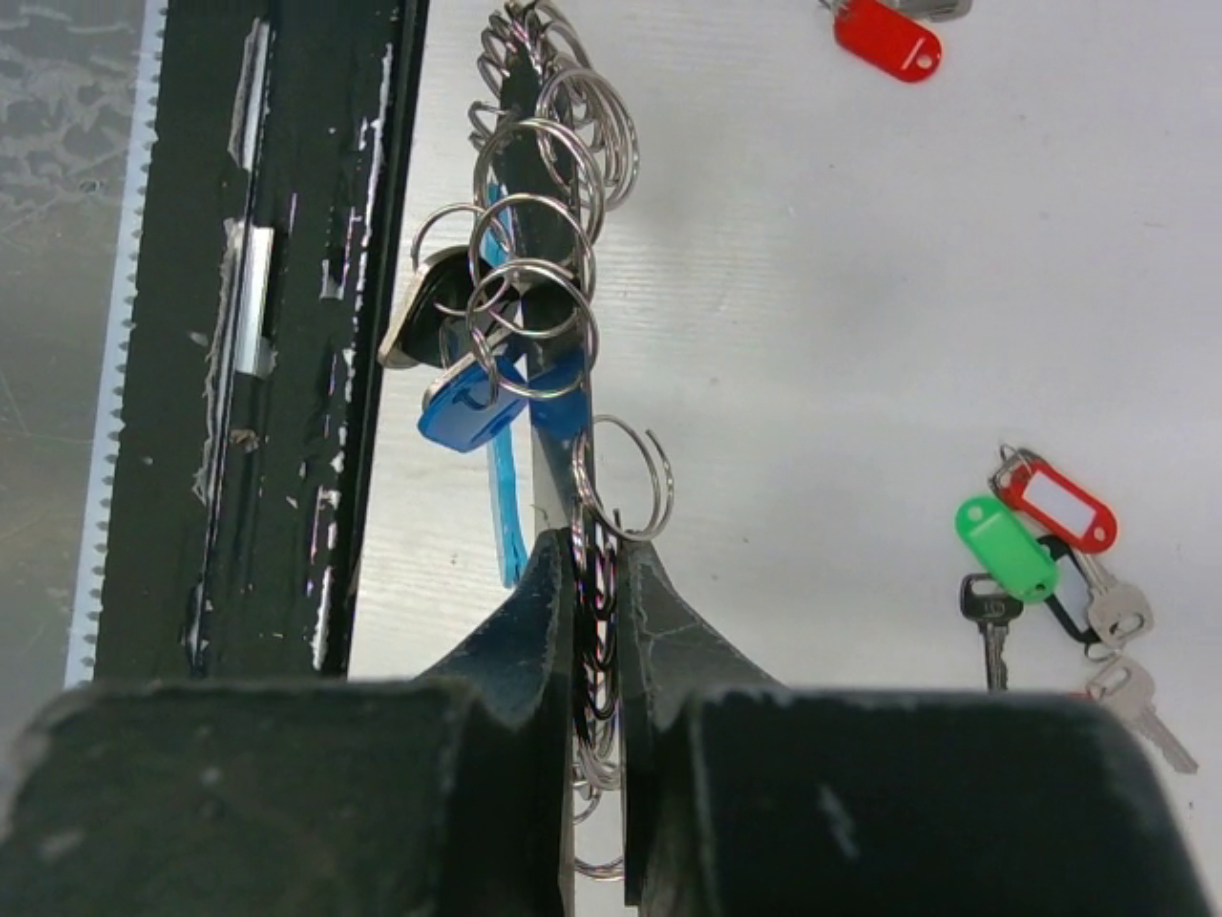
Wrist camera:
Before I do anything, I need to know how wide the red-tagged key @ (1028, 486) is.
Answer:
22 millimeters or so.
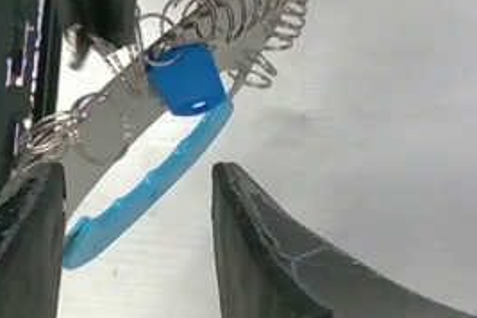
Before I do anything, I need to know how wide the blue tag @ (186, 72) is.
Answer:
19 millimeters or so.
